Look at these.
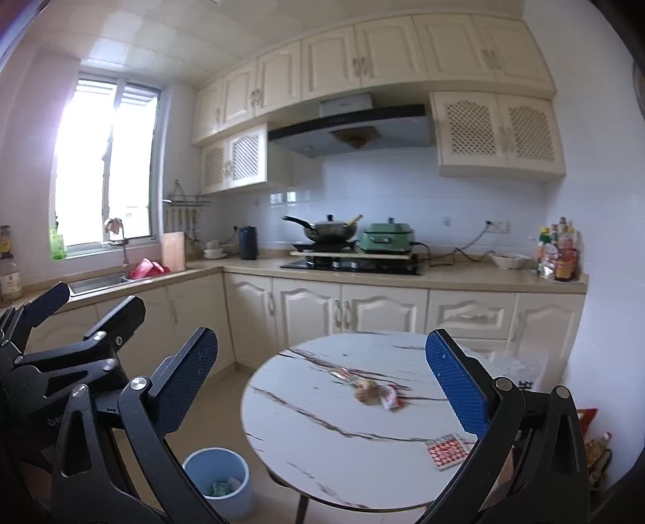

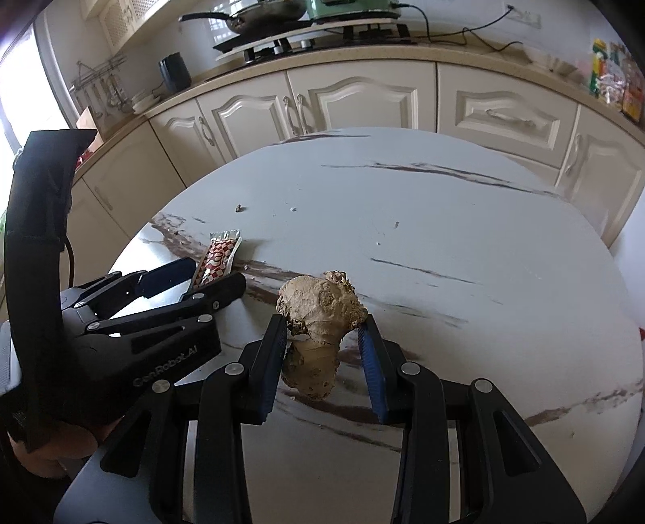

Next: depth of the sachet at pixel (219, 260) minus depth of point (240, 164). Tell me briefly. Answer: Just about -10.4 centimeters.
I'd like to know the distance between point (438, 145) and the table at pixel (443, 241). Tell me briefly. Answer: 14.3 centimeters or so.
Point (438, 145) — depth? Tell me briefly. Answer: Somewhere near 23.1 centimeters.
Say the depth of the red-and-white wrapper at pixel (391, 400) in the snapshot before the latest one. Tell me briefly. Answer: Around 38.8 centimeters.
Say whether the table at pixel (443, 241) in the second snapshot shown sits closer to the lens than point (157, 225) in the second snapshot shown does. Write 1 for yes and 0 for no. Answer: 1
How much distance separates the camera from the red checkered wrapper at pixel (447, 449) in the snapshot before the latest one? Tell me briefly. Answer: 24.8 centimeters from the camera.
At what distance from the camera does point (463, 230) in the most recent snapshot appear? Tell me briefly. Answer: 15.8 centimeters or so.
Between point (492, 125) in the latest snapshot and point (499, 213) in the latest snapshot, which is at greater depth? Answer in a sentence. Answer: Point (492, 125) in the latest snapshot is further.
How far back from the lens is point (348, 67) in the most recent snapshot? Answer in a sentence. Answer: That's 47.2 centimeters.
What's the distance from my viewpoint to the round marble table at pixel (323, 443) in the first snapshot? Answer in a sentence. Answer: It's 30.1 centimeters away.
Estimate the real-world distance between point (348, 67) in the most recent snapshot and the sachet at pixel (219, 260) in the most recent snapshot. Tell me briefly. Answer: Somewhere around 57.2 centimeters.
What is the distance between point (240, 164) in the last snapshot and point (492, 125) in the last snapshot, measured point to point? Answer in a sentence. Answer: I get 58.8 centimeters.
